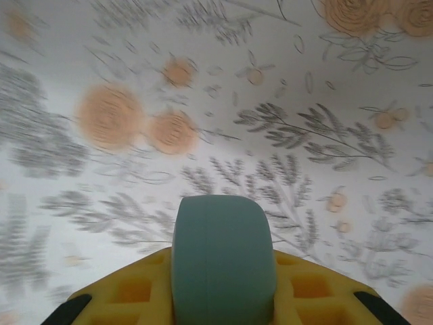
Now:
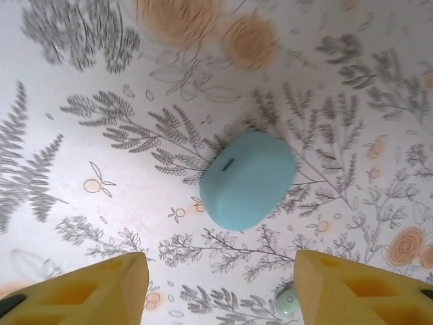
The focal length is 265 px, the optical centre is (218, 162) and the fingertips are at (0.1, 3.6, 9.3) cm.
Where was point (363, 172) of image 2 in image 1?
[328, 228]
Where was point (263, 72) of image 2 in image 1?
[189, 153]
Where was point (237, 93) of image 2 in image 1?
[170, 174]
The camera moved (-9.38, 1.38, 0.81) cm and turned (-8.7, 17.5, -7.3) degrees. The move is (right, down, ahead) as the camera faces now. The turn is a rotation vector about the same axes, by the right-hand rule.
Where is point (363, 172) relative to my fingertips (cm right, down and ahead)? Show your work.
Same point in image 1: (328, 228)
Lens distortion: small
With the camera's turn undone = (328, 228) rotated by (8.7, -17.5, 7.3) degrees = (234, 191)
Parallax in x = 234 - 363 = -129 px
Pixels from centre = 234 - 218 = 16 px
Depth = (focal length · move right - pixels from centre · move ahead) / parallax = (265 · (-9.38) - 16 · 0.81) / (-129) = (-2485.7 - 12.96) / (-129) = -2498.66 / (-129) = 19.4 cm
Right of the camera = (x - centre x) · depth / focal length = (363 - 218) · 19.4 / 265 = 10.6 cm
Down from the camera = (y - centre y) · depth / focal length = (172 - 162) · 19.4 / 265 = 0.7 cm
Offset = (right, down, depth) - fingertips = (10.6, 0.7, 19.4) - (0.1, 3.6, 9.3) = (10.5, -2.9, 10.1) cm
Between the fingers? no
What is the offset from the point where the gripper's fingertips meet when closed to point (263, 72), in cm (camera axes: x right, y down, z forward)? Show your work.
Same point in image 1: (189, 153)
Lens distortion: small
With the camera's turn undone = (189, 153) rotated by (8.7, -17.5, 7.3) degrees = (104, 100)
Parallax in x = 104 - 263 = -159 px
Pixels from centre = 104 - 218 = -114 px
Depth = (focal length · move right - pixels from centre · move ahead) / parallax = (265 · (-9.38) - (-114) · 0.81) / (-159) = (-2485.7 - (-92.34)) / (-159) = -2393.36 / (-159) = 15.1 cm
Right of the camera = (x - centre x) · depth / focal length = (263 - 218) · 15.1 / 265 = 2.6 cm
Down from the camera = (y - centre y) · depth / focal length = (72 - 162) · 15.1 / 265 = -5.1 cm
Offset = (right, down, depth) - fingertips = (2.6, -5.1, 15.1) - (0.1, 3.6, 9.3) = (2.5, -8.7, 5.8) cm
Between the fingers? no
